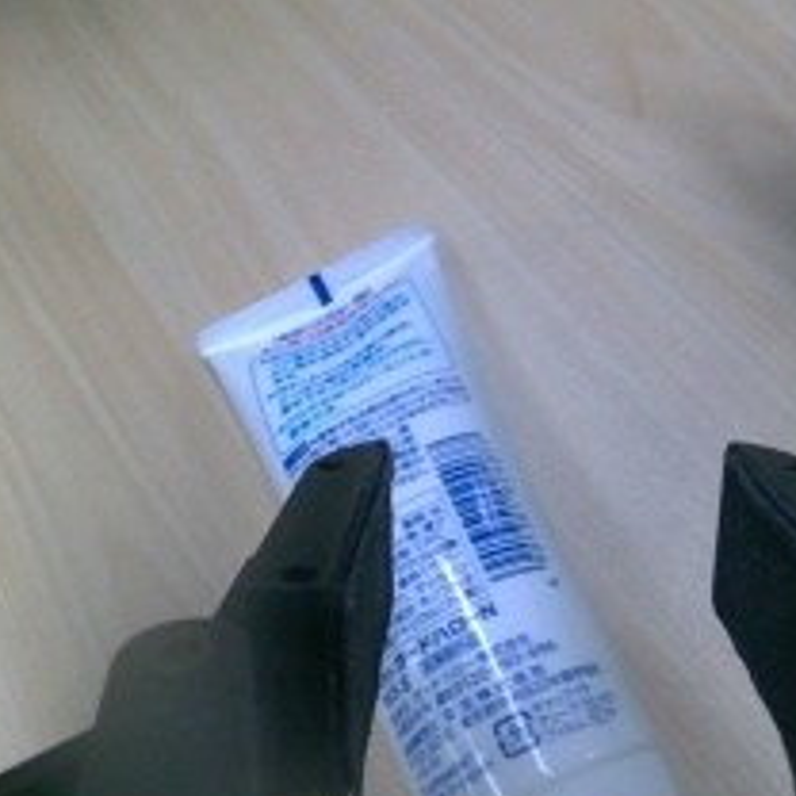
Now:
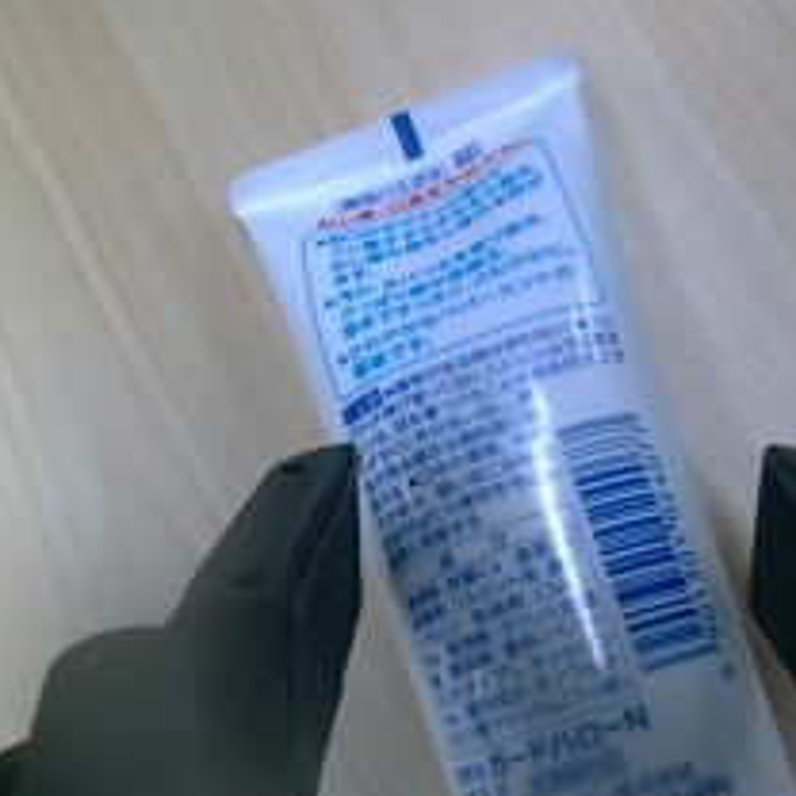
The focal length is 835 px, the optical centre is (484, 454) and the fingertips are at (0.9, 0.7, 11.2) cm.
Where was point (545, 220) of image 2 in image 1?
[412, 323]
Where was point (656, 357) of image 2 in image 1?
[503, 408]
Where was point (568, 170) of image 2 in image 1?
[427, 292]
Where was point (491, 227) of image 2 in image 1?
[377, 334]
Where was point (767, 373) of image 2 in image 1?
[585, 414]
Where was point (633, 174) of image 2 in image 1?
[478, 297]
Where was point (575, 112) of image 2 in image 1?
[431, 259]
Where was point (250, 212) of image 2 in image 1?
[213, 352]
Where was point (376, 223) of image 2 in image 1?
[302, 346]
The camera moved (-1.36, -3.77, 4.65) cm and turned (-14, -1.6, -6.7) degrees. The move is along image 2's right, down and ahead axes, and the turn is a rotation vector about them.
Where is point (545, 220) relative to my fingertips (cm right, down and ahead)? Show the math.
Same point in image 1: (412, 323)
Lens distortion: small
With the camera's turn undone = (412, 323) rotated by (14, 1.6, 6.7) degrees = (461, 95)
Disparity in y = 95 - 220 = -125 px
Pixels from centre = 95 - 454 = -359 px
Depth = (focal length * move down - pixels from centre * move ahead) / disparity = (835 * (-3.77) - (-359) * 4.65) / (-125) = (-3147.95 - (-1669.35)) / (-125) = -1478.6 / (-125) = 11.8 cm
Right of the camera = (x - centre x) * depth / focal length = (545 - 484) * 11.8 / 835 = 0.9 cm
Down from the camera = (y - centre y) * depth / focal length = (220 - 454) * 11.8 / 835 = -3.3 cm
Offset = (right, down, depth) - fingertips = (0.9, -3.3, 11.8) - (0.9, 0.7, 11.2) = (0.0, -4.0, 0.6) cm
Is that point where the fingertips would close? no
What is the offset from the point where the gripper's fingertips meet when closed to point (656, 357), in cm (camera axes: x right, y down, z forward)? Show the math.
Same point in image 1: (503, 408)
Lens distortion: small
With the camera's turn undone = (503, 408) rotated by (14, 1.6, 6.7) degrees = (546, 201)
Disparity in y = 201 - 357 = -156 px
Pixels from centre = 201 - 454 = -253 px
Depth = (focal length * move down - pixels from centre * move ahead) / disparity = (835 * (-3.77) - (-253) * 4.65) / (-156) = (-3147.95 - (-1176.45)) / (-156) = -1971.5 / (-156) = 12.6 cm
Right of the camera = (x - centre x) * depth / focal length = (656 - 484) * 12.6 / 835 = 2.6 cm
Down from the camera = (y - centre y) * depth / focal length = (357 - 454) * 12.6 / 835 = -1.5 cm
Offset = (right, down, depth) - fingertips = (2.6, -1.5, 12.6) - (0.9, 0.7, 11.2) = (1.7, -2.2, 1.4) cm
Is that point where the fingertips would close? no
